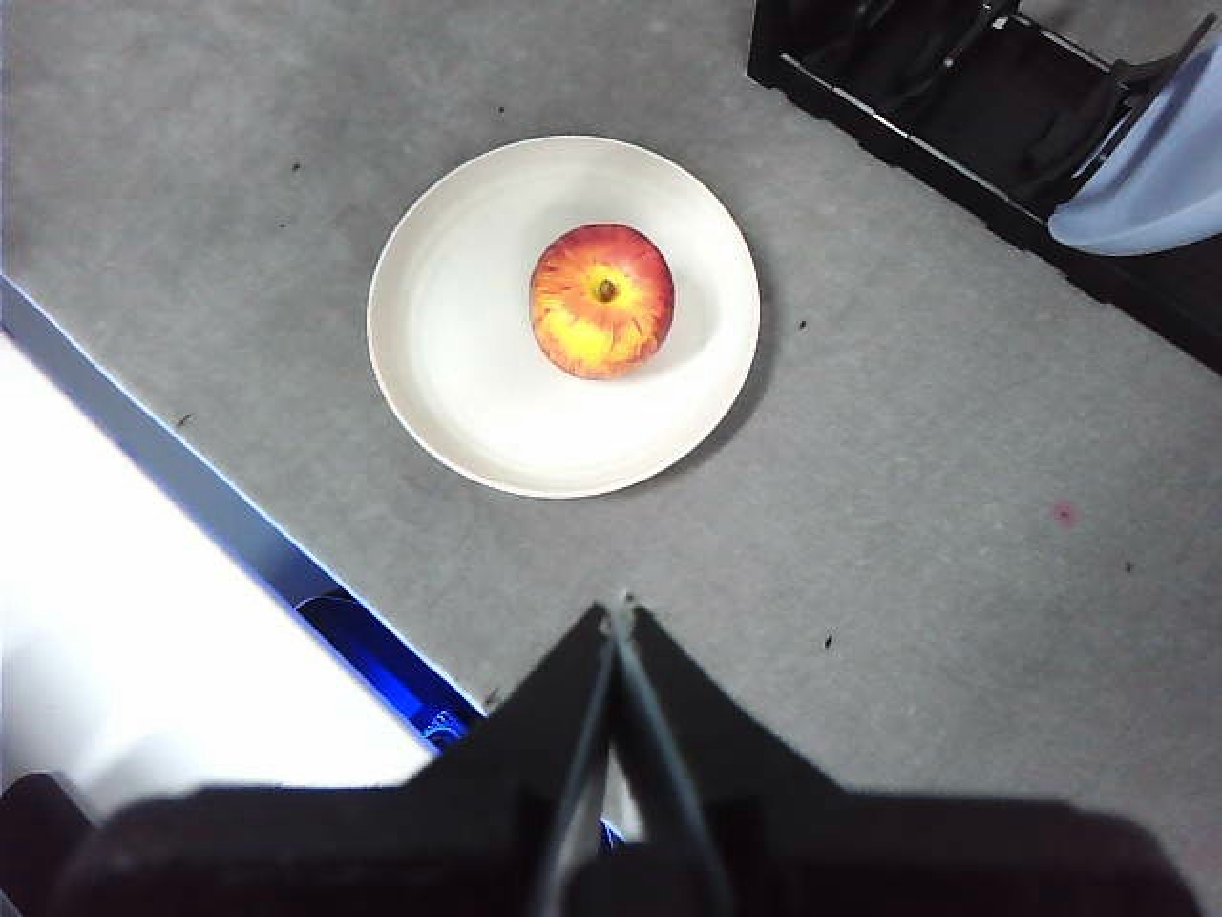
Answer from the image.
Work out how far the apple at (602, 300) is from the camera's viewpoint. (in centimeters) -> 39.7 centimeters
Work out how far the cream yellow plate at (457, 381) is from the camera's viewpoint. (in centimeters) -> 45.2 centimeters
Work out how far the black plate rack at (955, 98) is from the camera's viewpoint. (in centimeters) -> 48.1 centimeters
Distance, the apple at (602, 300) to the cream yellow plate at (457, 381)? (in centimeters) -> 10.0 centimeters
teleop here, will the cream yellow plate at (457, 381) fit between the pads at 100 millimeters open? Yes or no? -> no
